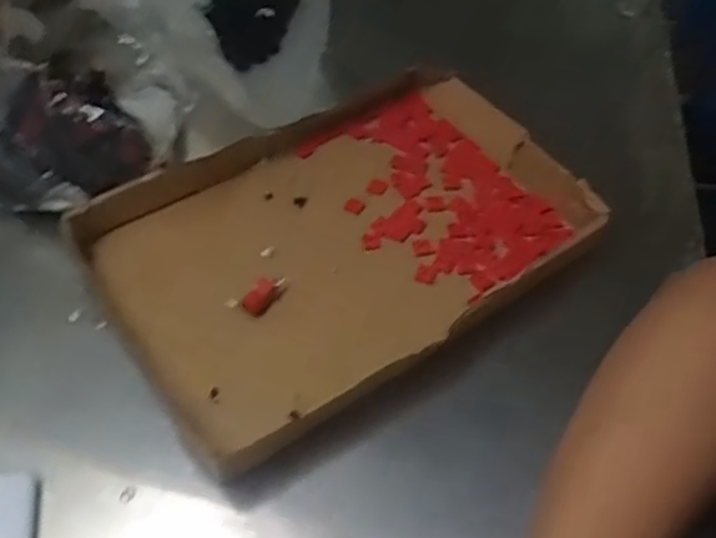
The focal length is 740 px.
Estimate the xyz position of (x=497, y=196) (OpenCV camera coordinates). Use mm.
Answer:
(104, -54, 554)

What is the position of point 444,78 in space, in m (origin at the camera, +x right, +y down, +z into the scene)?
(0.073, -0.160, 0.619)

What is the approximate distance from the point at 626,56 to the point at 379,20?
248mm

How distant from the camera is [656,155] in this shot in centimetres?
57.8

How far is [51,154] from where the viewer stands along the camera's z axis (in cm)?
52.2

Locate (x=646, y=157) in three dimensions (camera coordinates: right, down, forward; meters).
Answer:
(0.226, -0.087, 0.574)

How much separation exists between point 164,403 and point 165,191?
17.2 cm

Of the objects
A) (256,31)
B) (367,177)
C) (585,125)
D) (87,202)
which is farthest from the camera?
(585,125)

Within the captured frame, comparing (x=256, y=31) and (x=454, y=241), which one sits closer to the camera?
(x=454, y=241)

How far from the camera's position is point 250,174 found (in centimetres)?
56.9

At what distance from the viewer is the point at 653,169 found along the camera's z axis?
0.57m

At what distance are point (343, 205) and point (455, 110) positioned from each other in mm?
141

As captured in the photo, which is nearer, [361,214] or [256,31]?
[361,214]

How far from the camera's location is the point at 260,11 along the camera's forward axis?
0.71m

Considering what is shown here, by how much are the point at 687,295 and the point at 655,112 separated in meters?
0.41

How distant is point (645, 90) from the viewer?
2.410 feet

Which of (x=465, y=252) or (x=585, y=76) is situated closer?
(x=465, y=252)

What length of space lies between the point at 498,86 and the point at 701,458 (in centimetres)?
46.6

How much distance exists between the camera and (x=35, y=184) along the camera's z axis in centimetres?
53.3

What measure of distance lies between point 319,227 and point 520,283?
15.5 centimetres

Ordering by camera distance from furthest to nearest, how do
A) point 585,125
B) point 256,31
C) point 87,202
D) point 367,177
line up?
1. point 585,125
2. point 256,31
3. point 367,177
4. point 87,202

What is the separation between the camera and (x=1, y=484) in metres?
0.42

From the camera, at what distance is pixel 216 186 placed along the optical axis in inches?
22.22
